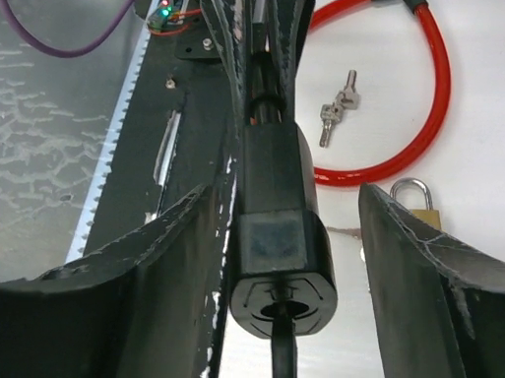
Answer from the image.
Check the distance from my fingertips to the small silver key at (347, 98). In centimeters, please. Digits only.
23.0
